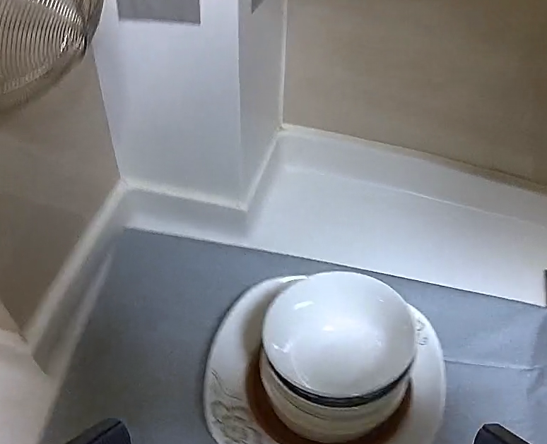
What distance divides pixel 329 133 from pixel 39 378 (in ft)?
1.500

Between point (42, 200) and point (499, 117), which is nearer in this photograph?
point (42, 200)

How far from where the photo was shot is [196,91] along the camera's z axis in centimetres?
51.1

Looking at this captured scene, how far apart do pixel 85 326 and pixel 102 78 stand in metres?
0.263

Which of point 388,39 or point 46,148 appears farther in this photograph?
point 388,39

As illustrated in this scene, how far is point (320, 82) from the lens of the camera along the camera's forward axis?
0.629 meters

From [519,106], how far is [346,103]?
21.0 centimetres

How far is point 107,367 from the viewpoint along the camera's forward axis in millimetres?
503

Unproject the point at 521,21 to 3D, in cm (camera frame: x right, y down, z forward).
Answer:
(25.9, -22.5, 49.2)

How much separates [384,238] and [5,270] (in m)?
0.427

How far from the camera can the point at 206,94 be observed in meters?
0.511

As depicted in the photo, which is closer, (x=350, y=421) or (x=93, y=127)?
(x=350, y=421)

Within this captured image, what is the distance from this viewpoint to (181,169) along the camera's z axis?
59.3 cm

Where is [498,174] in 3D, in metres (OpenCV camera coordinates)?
(0.288, -0.069, 0.636)

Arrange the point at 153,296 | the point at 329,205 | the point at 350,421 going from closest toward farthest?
the point at 350,421
the point at 153,296
the point at 329,205

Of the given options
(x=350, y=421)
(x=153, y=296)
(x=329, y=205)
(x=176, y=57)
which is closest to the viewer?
(x=350, y=421)

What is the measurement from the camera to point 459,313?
0.545 meters

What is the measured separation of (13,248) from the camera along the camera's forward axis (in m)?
0.427

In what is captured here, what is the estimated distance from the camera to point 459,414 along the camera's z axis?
0.467 metres

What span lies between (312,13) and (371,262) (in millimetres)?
297

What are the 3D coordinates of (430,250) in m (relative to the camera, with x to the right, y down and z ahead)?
(0.189, 0.032, 0.617)

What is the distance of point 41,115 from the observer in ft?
1.377

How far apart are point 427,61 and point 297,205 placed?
0.796ft
